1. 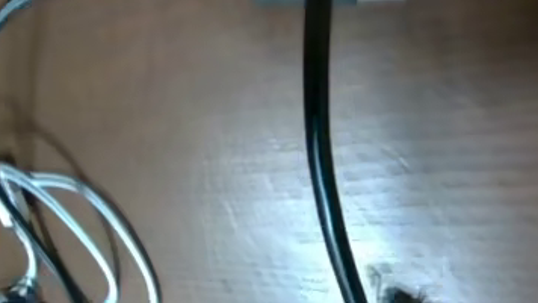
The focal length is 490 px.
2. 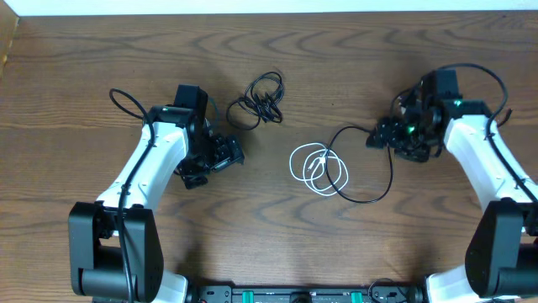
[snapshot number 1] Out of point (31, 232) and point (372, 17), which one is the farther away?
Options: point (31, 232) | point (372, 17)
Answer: point (31, 232)
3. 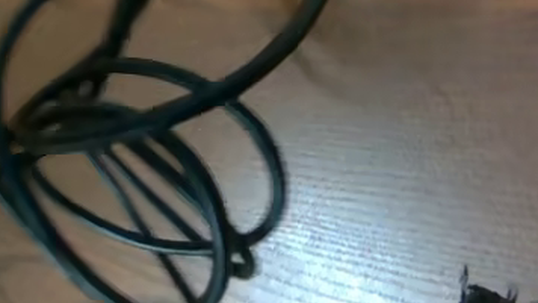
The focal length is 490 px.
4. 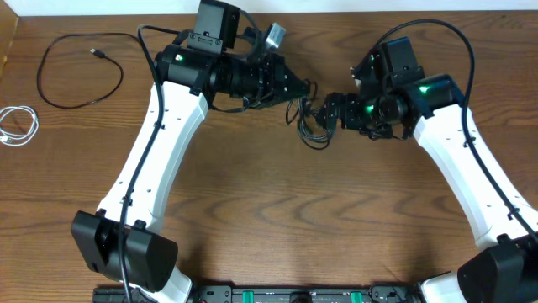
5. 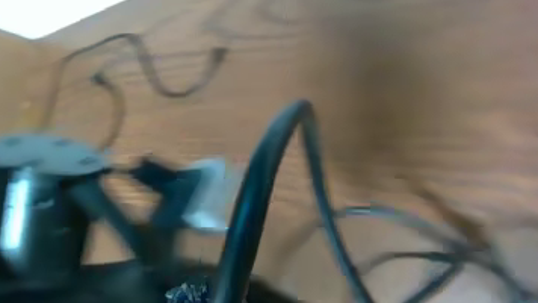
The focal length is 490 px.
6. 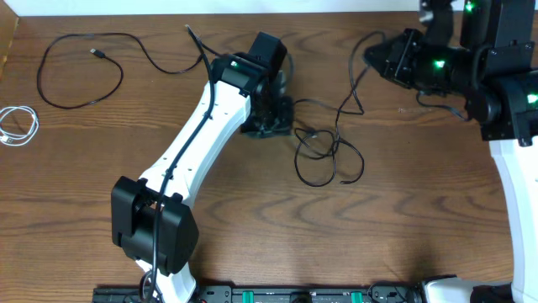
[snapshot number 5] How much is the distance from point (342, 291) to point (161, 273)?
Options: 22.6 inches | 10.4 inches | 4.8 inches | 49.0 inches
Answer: 10.4 inches
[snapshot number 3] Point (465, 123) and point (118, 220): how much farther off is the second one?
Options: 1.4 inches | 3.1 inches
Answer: 3.1 inches
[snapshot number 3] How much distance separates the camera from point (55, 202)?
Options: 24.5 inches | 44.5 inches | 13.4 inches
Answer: 13.4 inches
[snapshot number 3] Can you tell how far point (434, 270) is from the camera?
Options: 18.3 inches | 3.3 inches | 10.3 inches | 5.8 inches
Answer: 10.3 inches
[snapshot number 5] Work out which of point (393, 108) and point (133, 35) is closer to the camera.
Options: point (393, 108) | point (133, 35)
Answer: point (393, 108)
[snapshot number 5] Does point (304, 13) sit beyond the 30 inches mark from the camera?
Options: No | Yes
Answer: No
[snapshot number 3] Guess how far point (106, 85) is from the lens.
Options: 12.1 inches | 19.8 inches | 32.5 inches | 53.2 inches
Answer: 12.1 inches
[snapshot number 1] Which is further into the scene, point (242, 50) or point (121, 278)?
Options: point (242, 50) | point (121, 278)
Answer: point (121, 278)
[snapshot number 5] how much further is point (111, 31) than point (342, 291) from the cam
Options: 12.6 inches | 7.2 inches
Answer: 12.6 inches
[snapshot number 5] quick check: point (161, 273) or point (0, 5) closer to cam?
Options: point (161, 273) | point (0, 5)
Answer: point (161, 273)
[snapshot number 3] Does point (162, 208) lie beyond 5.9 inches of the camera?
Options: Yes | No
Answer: Yes
